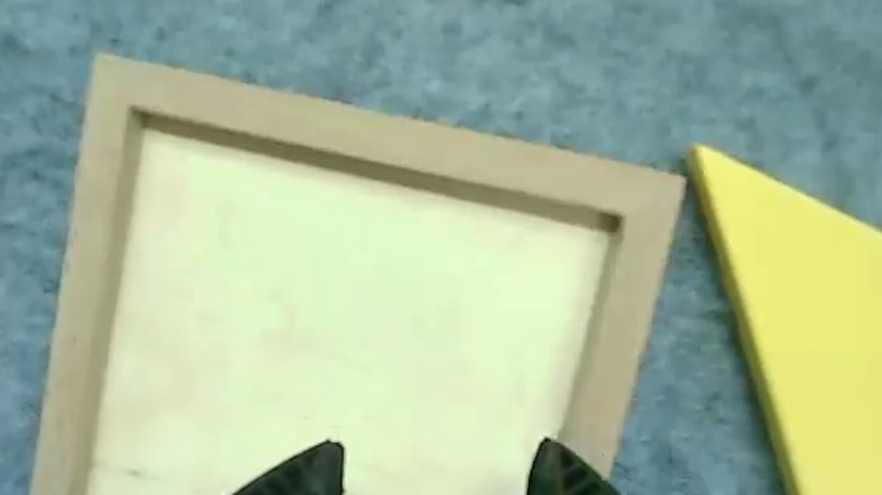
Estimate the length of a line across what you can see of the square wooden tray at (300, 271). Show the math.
Actual span ~ 12.1 cm
Edge pixels: (54, 333), (615, 450)
Apparent span = sqrt((615 - 54)**2 + (450 - 333)**2) = 573 px
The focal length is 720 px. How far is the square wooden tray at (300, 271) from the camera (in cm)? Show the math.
Depth = focal length * actual span / apparent span = 720 * 12.1 / 573 = 15.2 cm
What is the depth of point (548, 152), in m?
0.141
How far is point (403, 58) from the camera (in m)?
0.150
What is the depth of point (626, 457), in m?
0.154
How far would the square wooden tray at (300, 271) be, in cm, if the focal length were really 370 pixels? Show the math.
Depth = focal length * actual span / apparent span = 370 * 12.1 / 573 = 7.8 cm
